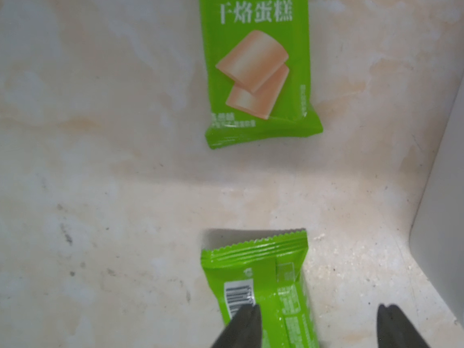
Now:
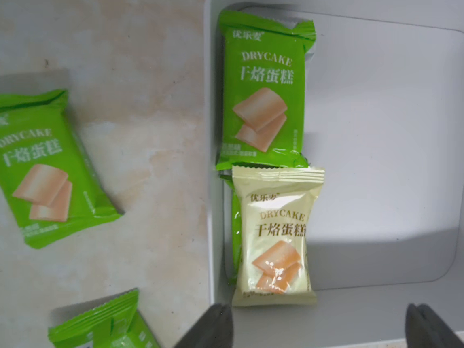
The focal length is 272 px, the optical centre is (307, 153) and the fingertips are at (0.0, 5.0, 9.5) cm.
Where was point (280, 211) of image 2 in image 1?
out of view
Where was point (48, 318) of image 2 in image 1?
[199, 238]
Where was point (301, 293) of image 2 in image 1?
out of view
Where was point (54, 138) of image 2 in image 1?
out of view
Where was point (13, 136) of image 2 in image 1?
out of view
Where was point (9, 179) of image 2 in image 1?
[217, 42]
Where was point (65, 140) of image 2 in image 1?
[300, 5]
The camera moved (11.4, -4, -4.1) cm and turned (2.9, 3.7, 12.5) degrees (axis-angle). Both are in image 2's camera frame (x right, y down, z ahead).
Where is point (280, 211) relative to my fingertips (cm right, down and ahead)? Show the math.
In image 1: out of view, so can't triangulate
Depth by eye ~ 15.9 cm
Right of the camera ~ -1.6 cm
Down from the camera ~ 3.2 cm
Offset = (right, down, depth) - fingertips = (-1.6, 3.2, 15.9) - (0.0, 5.0, 9.5) = (-1.6, -1.8, 6.4) cm
Would the fingertips close on that exact spot? no
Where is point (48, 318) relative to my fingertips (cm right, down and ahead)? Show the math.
In image 1: (199, 238)
Lens distortion: small
With the camera's turn undone = (199, 238) rotated by (-2.9, -3.7, -12.5) degrees = (200, 280)
Disparity in x = 200 - 48 = 152 px
Pixels from centre = 200 - 307 = -107 px
Depth = (focal length * move right - pixels from centre * move ahead) / disparity = (272 * 11.4 - (-107) * (-4.1)) / 152 = (3100.8 - 438.7) / 152 = 2662.1 / 152 = 17.5 cm
Right of the camera ~ -16.8 cm
Down from the camera ~ 10.0 cm
Offset = (right, down, depth) - fingertips = (-16.8, 10.0, 17.5) - (0.0, 5.0, 9.5) = (-16.8, 5.0, 8.0) cm
Would the fingertips close on that exact spot? no
